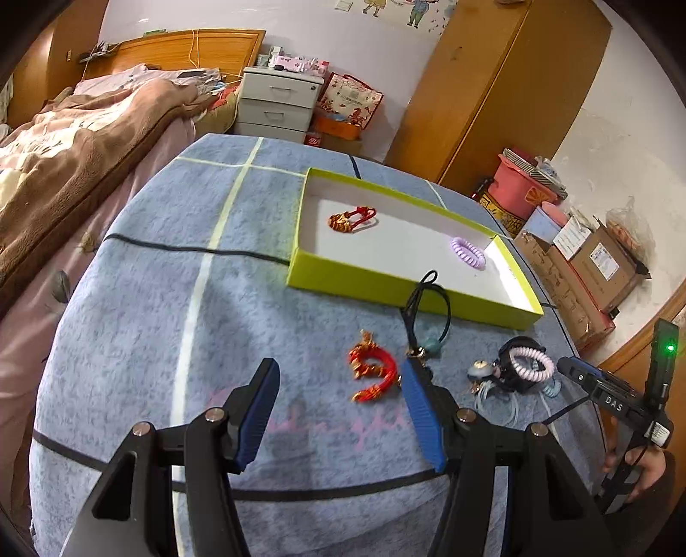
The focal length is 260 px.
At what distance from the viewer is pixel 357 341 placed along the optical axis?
178mm

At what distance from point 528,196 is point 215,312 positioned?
4.076 ft

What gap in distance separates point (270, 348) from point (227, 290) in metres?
0.05

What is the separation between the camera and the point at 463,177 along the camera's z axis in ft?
3.41

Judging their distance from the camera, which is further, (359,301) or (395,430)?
(359,301)

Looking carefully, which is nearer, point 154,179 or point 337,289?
point 337,289

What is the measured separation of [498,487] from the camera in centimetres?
12.5

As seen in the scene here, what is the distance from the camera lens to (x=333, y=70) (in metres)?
1.22

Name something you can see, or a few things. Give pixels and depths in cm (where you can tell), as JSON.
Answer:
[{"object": "red bracelet", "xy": [373, 369]}, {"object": "green tray", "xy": [388, 287], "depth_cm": 18.9}]

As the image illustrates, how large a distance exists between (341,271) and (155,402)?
0.14 metres

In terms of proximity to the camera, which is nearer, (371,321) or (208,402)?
(208,402)

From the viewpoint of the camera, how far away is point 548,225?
0.81m

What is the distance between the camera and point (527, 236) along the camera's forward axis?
693 millimetres

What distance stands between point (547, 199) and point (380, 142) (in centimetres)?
120.5

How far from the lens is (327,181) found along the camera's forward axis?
27.4 cm

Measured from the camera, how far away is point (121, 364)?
10.9 centimetres

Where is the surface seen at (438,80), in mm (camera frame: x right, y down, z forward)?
(562, -1212, 1041)

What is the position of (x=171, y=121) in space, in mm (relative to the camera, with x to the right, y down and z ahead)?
(-448, -466, 482)
